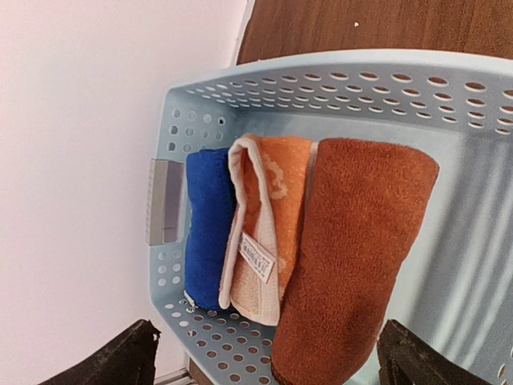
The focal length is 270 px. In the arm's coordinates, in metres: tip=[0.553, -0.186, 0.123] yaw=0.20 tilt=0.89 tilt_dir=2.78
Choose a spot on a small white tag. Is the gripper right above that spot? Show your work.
Small white tag: at (259, 258)
Spot straight below the gripper: (339, 303)
Offset right in the image ≈ -0.053 m
Offset up in the image ≈ 0.018 m
Image right, in the arm's axes = (cos(yaw), sin(yaw)) = (cos(0.20), sin(0.20)) = (0.980, 0.199)
Image up, in the arm's axes = (-sin(yaw), cos(yaw)) = (-0.199, 0.980)
Move = offset right × image right + offset up × image up = -0.053 × (0.980, 0.199) + 0.018 × (-0.199, 0.980) = (-0.056, 0.007) m
Target = tip + move = (0.553, -0.186) + (-0.056, 0.007) = (0.497, -0.179) m
Length of the move = √((-0.056)² + 0.007²) = 0.056 m
Lined up (within 0.02 m)? 0.056 ≥ 0.02, so no
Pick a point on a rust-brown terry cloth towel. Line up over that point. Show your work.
Rust-brown terry cloth towel: at (371, 188)
Spot straight below the gripper: (339, 303)
Offset right in the image ≈ 0.016 m
Offset up in the image ≈ 0.059 m
Image right, in the arm's axes = (cos(yaw), sin(yaw)) = (cos(0.20), sin(0.20)) = (0.980, 0.199)
Image up, in the arm's axes = (-sin(yaw), cos(yaw)) = (-0.199, 0.980)
Move = offset right × image right + offset up × image up = 0.016 × (0.980, 0.199) + 0.059 × (-0.199, 0.980) = (0.004, 0.061) m
Target = tip + move = (0.553, -0.186) + (0.004, 0.061) = (0.557, -0.125) m
Length of the move = √(0.004² + 0.061²) = 0.061 m
Lined up to begin with (within 0.02 m)? 0.061 ≥ 0.02, so no
